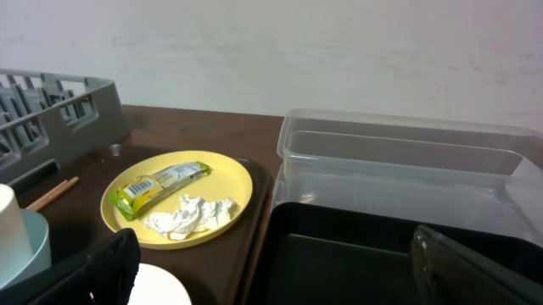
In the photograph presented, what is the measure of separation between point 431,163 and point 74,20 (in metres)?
0.73

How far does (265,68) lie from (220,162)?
256 millimetres

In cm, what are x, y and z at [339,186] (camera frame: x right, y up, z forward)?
(7.7, -3.9, 30.1)

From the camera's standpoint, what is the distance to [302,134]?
0.39 metres

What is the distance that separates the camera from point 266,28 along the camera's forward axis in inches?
21.13

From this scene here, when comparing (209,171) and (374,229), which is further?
(209,171)

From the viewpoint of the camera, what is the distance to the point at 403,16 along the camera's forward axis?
0.50m

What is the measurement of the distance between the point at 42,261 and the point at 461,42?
0.69m

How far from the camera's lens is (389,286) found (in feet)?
0.88

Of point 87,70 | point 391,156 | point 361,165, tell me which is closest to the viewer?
point 361,165

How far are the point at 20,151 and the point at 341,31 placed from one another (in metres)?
0.54

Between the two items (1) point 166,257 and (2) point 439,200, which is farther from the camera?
(2) point 439,200

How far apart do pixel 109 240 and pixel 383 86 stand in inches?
22.79

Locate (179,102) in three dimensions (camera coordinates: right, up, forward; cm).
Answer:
(-20.7, 11.4, 63.7)

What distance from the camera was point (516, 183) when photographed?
35.5 cm

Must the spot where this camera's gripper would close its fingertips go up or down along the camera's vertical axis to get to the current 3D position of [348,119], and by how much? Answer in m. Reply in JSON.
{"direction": "up", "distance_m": 0.078}

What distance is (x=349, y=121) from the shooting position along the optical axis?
14.98 inches

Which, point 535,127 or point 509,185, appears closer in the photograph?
point 509,185

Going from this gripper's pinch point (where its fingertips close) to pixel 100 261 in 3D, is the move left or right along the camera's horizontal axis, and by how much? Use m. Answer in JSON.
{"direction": "left", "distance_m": 0.047}

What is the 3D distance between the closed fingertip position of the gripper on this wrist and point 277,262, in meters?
0.21

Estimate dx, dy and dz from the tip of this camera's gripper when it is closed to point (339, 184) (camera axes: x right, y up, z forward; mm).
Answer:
(77, -1, 204)

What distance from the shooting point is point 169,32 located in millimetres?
564

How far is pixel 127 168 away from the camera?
42.3 centimetres

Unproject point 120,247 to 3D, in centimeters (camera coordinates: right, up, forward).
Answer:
(-4.7, -3.0, 8.6)

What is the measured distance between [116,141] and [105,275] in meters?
0.48

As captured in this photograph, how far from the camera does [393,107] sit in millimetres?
580

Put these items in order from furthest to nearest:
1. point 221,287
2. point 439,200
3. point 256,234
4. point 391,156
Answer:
point 391,156, point 439,200, point 256,234, point 221,287
